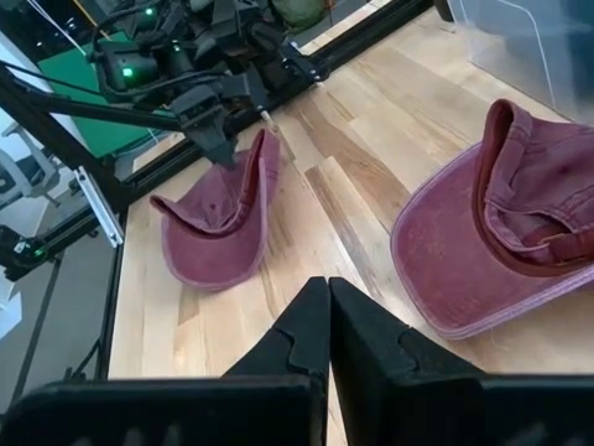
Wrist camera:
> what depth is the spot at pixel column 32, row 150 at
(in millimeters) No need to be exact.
2779
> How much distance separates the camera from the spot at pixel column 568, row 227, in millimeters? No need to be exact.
299
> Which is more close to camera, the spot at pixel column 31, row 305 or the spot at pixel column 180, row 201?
spot at pixel column 180, row 201
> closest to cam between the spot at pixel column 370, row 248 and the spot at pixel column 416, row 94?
spot at pixel column 370, row 248
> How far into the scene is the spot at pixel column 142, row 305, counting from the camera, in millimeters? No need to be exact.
525
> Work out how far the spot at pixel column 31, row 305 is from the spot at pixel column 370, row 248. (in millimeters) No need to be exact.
2906
